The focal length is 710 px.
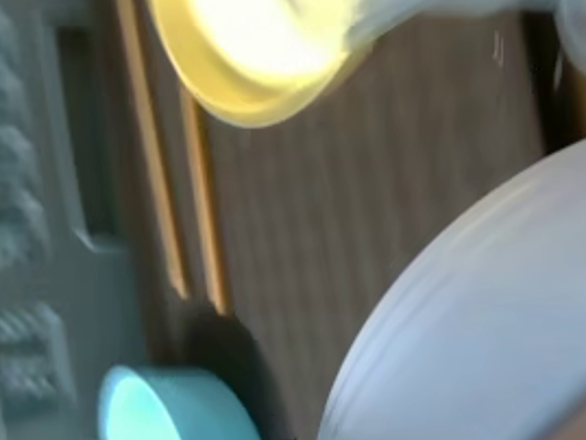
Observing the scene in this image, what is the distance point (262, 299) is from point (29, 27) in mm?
248

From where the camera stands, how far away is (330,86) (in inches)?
10.37

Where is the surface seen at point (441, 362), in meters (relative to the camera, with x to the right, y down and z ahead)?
(0.014, 0.014, 0.068)

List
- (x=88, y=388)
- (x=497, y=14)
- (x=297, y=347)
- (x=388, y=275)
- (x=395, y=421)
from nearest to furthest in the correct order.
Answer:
(x=395, y=421), (x=497, y=14), (x=388, y=275), (x=297, y=347), (x=88, y=388)

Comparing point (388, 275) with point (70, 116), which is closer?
point (388, 275)

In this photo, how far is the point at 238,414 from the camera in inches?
13.74

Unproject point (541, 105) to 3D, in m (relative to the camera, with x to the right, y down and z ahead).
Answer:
(0.071, -0.032, 0.200)

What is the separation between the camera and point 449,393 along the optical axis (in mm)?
64

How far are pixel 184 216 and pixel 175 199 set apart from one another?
0.48 inches

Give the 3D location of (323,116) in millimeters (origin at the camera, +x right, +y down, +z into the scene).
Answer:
(12, -41, 282)

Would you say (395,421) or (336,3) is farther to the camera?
(336,3)

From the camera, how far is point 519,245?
0.069 meters

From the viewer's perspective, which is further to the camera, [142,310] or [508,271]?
[142,310]

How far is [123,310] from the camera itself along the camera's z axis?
44.8 centimetres

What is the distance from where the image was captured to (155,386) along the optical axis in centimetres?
34.6

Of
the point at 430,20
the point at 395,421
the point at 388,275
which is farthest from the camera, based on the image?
the point at 388,275

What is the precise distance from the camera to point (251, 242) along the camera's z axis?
13.25 inches

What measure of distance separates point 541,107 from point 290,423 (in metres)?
0.193

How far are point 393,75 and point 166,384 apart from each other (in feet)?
0.639

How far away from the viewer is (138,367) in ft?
1.467

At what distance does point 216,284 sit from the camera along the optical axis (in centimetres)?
36.2

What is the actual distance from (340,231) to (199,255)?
0.406ft

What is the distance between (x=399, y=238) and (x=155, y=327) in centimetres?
23.0
